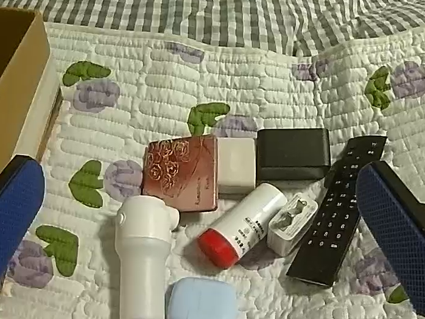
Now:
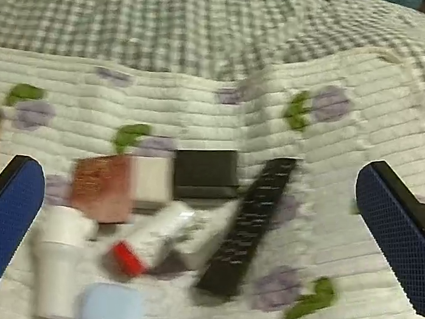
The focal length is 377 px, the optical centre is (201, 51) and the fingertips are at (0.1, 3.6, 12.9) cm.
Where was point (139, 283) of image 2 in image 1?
[229, 275]
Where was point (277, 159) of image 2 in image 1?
[362, 137]
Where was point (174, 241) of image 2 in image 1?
[268, 228]
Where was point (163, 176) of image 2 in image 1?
[248, 157]
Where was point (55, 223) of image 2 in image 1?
[136, 215]
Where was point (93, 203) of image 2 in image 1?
[172, 190]
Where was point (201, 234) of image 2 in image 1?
[299, 219]
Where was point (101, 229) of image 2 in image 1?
[184, 218]
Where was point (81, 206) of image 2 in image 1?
[159, 194]
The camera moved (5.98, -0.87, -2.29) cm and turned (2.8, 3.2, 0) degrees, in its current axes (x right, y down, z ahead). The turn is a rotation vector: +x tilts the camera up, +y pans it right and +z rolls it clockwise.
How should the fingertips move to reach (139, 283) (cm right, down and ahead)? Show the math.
In image 1: (229, 275)
Lens distortion: too large to triangulate
Estimated depth: about 27.7 cm
Right of the camera: about -5.3 cm
Down from the camera: about 20.0 cm
From the fingertips = (right, down, depth) - fingertips = (-5.3, 20.0, 27.7) - (0.1, 3.6, 12.9) = (-5.4, 16.4, 14.8) cm
Is that point where the fingertips would close? no
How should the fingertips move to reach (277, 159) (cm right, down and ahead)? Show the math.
In image 1: (362, 137)
Lens distortion: too large to triangulate
Estimated depth: about 35.5 cm
Right of the camera: about 7.5 cm
Down from the camera: about 10.7 cm
From the fingertips = (right, down, depth) - fingertips = (7.5, 10.7, 35.5) - (0.1, 3.6, 12.9) = (7.4, 7.1, 22.6) cm
Is that point where the fingertips would close? no
